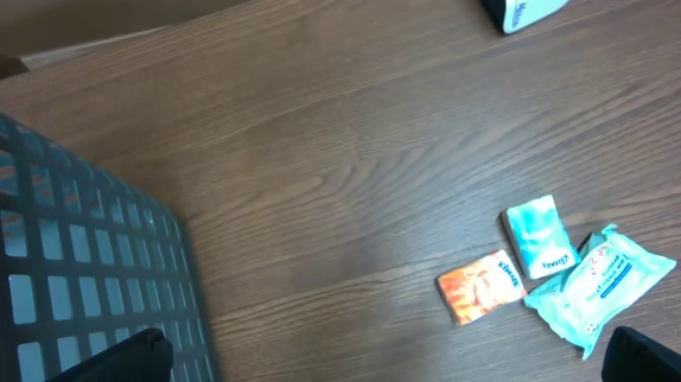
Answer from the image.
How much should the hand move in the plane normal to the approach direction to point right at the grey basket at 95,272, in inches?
left: 7.3, down: 2.9
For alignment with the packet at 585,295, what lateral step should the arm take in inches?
right: 8.0
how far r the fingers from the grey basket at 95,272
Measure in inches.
9.6
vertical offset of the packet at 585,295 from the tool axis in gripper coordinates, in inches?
down: 6.3
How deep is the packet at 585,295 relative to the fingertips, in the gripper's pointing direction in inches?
8.9
